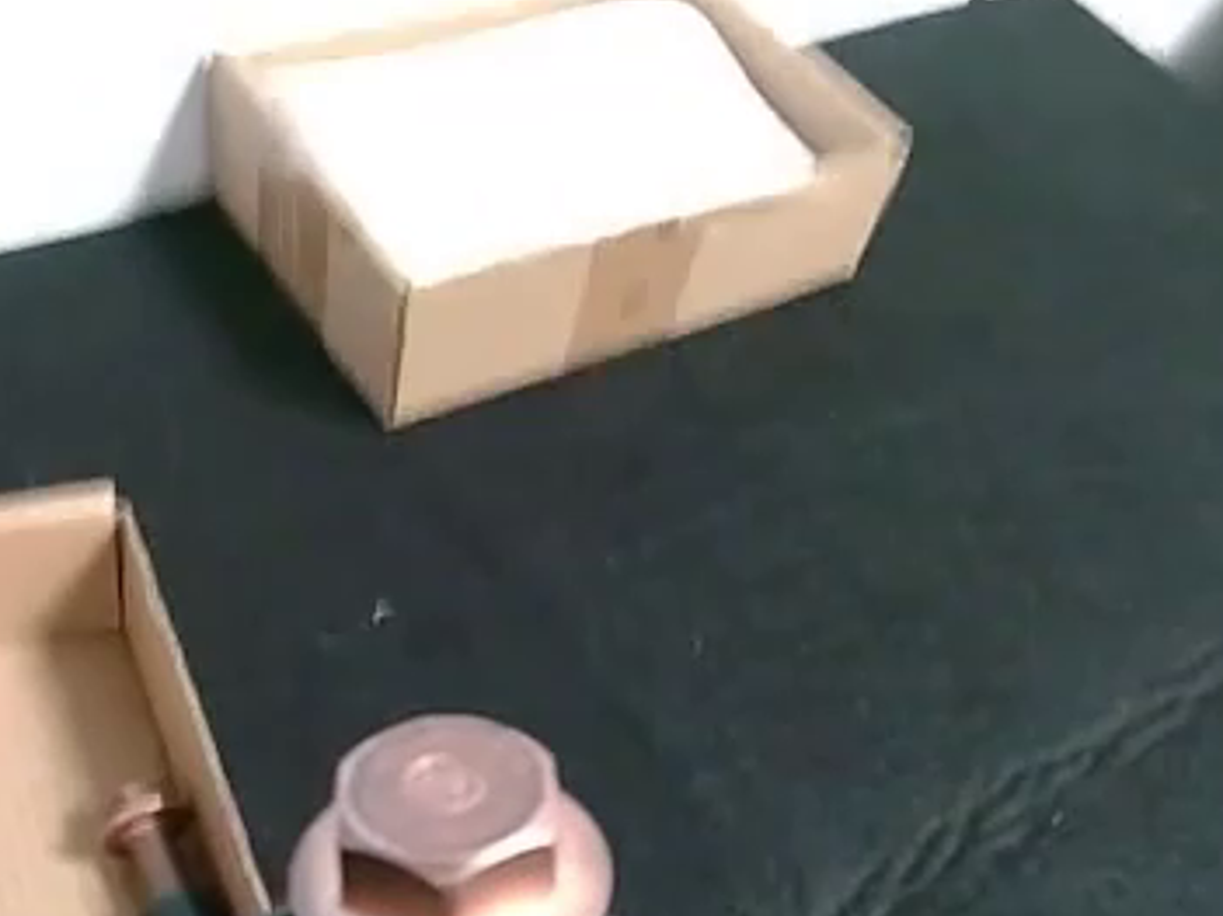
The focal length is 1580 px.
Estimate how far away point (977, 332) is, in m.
0.524
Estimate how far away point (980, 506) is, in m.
0.472
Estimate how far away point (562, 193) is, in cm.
44.7
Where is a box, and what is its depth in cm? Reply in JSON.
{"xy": [440, 346], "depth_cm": 42.1}
